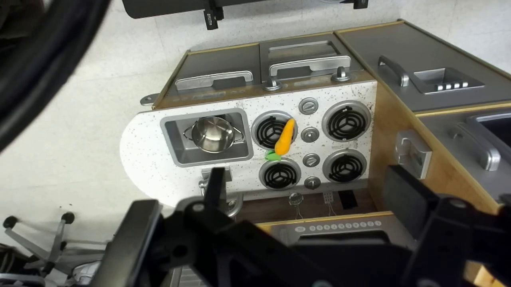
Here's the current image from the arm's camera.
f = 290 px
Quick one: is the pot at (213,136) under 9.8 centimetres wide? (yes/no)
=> No
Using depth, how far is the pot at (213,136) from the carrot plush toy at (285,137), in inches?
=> The distance from the pot at (213,136) to the carrot plush toy at (285,137) is 8.6 inches.
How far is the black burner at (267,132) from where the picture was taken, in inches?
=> Relative to the camera, the black burner at (267,132) sits at a depth of 33.6 inches.
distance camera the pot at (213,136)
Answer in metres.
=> The camera sees the pot at (213,136) at a depth of 0.889 metres.
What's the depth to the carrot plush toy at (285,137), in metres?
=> The camera is separated from the carrot plush toy at (285,137) by 0.843 metres.
